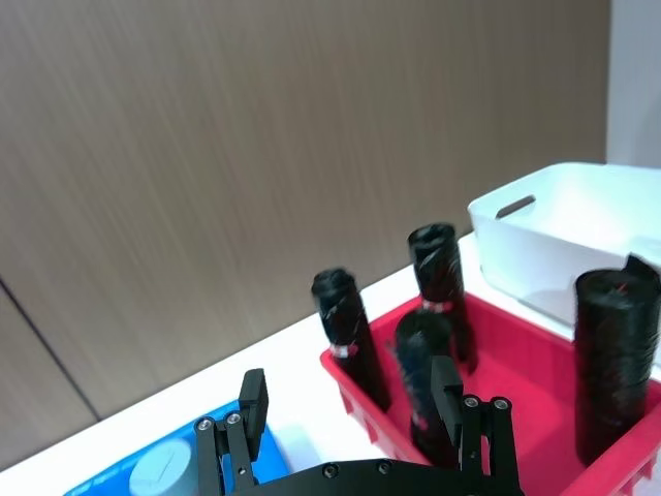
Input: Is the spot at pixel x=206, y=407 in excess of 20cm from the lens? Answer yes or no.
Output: Yes
